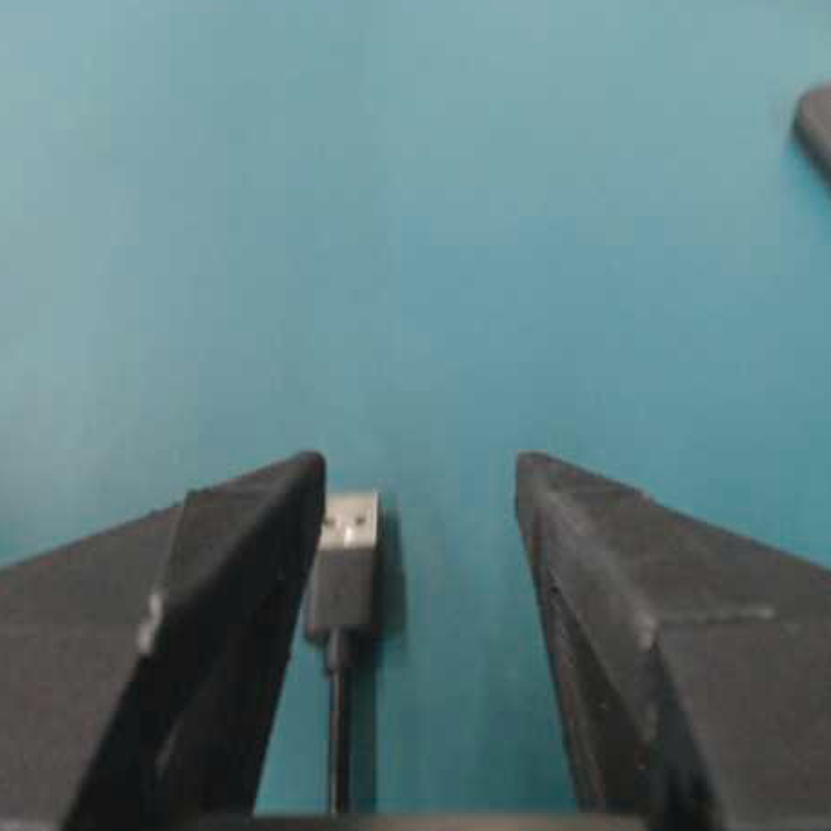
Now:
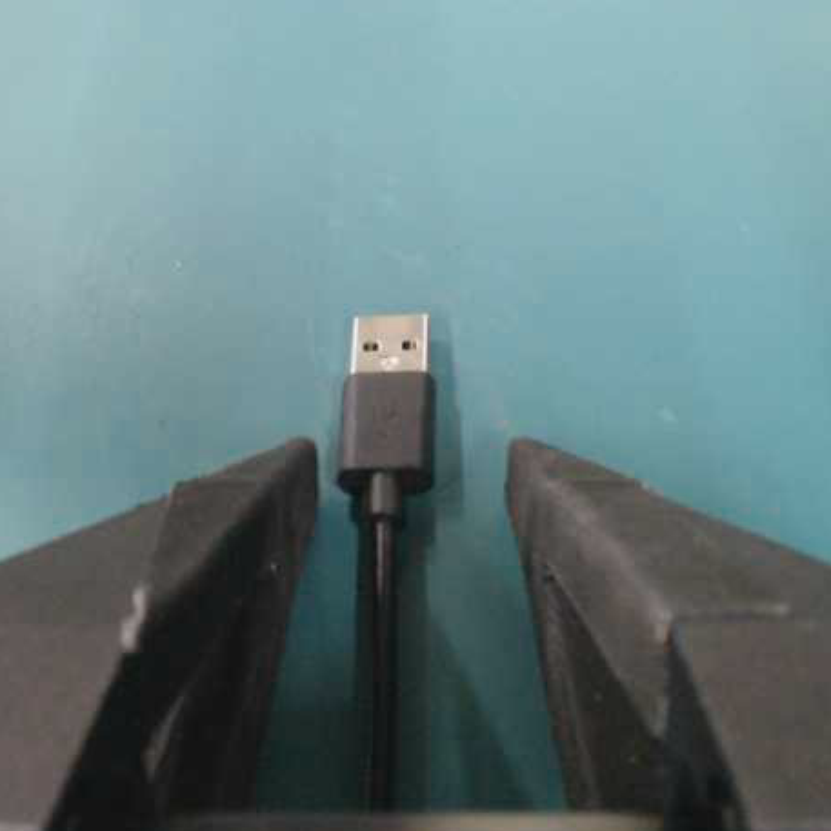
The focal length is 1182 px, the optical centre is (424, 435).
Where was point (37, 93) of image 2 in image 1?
[57, 340]
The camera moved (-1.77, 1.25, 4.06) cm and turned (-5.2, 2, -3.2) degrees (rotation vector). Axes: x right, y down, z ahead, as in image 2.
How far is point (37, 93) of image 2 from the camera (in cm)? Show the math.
In image 1: (57, 340)
Lens distortion: small
With the camera's turn undone = (57, 340) rotated by (5.2, -2, 3.2) degrees = (15, 207)
Parallax in y = 207 - 93 = 114 px
Pixels from centre = 207 - 435 = -228 px
Depth = (focal length * move down - pixels from centre * move ahead) / parallax = (1182 * 1.25 - (-228) * 4.06) / 114 = (1477.5 - (-925.68)) / 114 = 2403.18 / 114 = 21.1 cm
